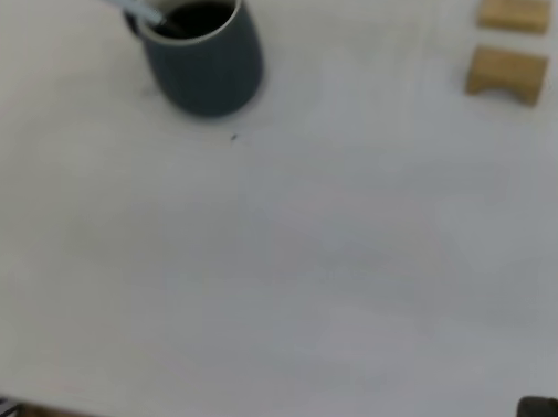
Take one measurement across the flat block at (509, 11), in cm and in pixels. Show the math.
True span ~ 6.1 cm
Edge pixels: (479, 8), (549, 16)
Span in the image = sqrt((549 - 479)**2 + (16 - 8)**2) = 70 px
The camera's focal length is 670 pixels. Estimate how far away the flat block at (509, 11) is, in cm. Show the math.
Distance from the camera = focal length * true span / span in the image = 670 * 6.1 / 70 = 58.4 cm
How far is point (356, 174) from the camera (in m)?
0.55
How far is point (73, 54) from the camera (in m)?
0.62
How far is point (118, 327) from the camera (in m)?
0.50
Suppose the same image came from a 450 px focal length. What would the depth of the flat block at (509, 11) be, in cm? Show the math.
Distance from the camera = focal length * true span / span in the image = 450 * 6.1 / 70 = 39.2 cm
